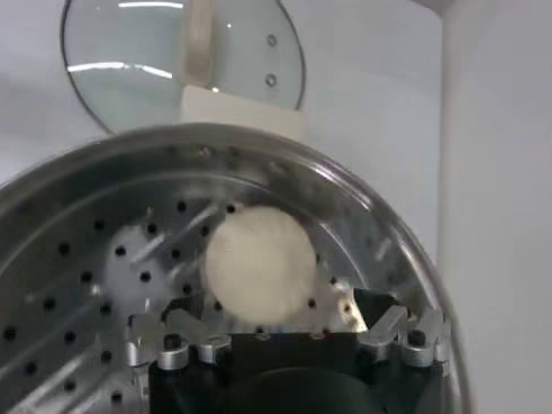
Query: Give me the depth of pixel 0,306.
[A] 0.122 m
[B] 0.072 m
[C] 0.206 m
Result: C
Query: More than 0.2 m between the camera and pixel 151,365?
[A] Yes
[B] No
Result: B
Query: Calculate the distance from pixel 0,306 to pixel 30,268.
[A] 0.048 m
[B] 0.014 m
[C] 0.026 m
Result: C
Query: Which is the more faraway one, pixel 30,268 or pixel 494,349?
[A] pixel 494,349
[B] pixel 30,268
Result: A
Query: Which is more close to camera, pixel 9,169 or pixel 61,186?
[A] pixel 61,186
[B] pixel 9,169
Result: A
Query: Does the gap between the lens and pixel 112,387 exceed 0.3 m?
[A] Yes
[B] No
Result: B
